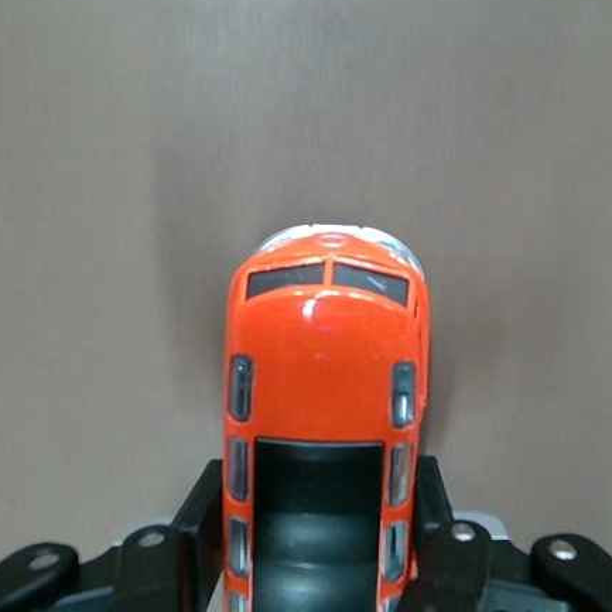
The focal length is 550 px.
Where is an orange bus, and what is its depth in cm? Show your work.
Pixel: (327, 342)
Opposite edges: (224, 417), (421, 420)
Span in the image = √((421 - 224)² + (420 - 417)²) = 197 px
Real span ≈ 4.2 cm
Depth = focal length · real span / span in the image = 550 · 4.2 / 197 = 11.7 cm
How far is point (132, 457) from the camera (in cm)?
17.2
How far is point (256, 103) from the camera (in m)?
0.161
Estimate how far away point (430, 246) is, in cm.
16.6
